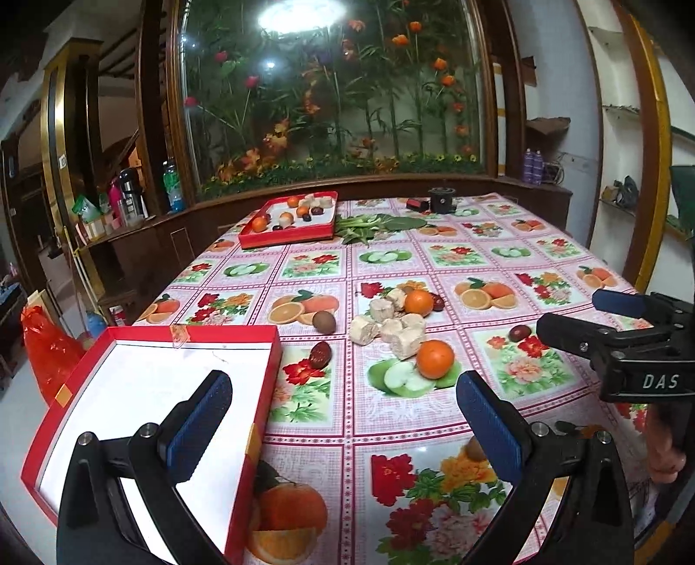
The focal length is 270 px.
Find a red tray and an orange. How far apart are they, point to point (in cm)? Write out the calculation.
Red tray: pixel (319, 228), depth ~ 51.0 cm
Orange: pixel (435, 356), depth ~ 21.1 cm
Difference across the image ~ 21.8 cm
Depth difference = 51.0 - 21.1 = 29.9 cm
Straight-line distance = sqrt(difference across the image**2 + depth difference**2) = sqrt(21.8**2 + 29.9**2) = 37.0 cm
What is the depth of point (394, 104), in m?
1.194
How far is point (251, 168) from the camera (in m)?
1.292
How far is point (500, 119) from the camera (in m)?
1.211
